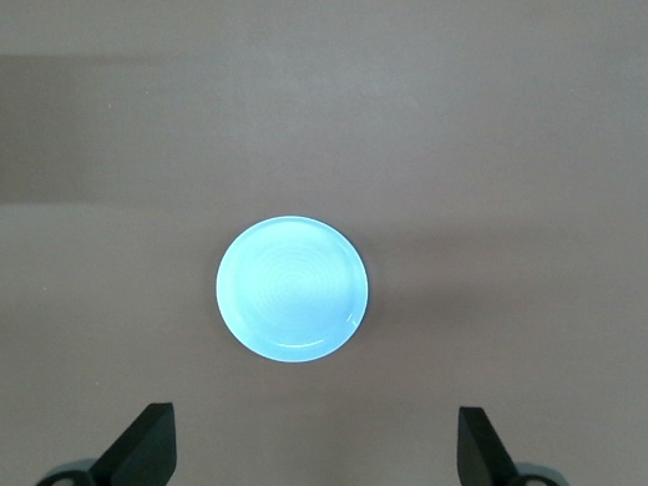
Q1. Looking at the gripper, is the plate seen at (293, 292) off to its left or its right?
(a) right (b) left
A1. (b) left

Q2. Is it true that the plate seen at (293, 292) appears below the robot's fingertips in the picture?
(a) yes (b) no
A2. (b) no

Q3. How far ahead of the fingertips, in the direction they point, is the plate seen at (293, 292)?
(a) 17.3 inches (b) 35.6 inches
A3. (a) 17.3 inches

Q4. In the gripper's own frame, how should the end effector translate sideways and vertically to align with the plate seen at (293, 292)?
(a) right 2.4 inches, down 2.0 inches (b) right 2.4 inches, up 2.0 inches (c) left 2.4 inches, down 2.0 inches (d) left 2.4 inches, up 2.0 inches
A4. (c) left 2.4 inches, down 2.0 inches

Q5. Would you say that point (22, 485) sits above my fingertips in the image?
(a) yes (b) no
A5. (b) no

